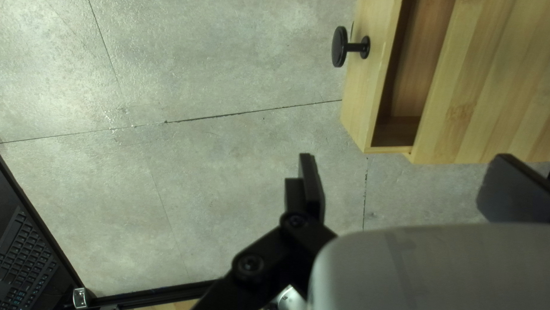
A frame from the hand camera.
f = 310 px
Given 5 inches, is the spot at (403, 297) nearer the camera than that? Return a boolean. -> true
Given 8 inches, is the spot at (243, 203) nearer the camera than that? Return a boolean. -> false
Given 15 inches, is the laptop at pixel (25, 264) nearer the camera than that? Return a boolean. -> false
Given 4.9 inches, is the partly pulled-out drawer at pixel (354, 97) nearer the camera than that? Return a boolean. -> false
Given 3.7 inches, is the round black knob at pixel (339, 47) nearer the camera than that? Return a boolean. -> false
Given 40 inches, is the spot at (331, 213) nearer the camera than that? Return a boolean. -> true
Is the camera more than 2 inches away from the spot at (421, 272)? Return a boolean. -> true
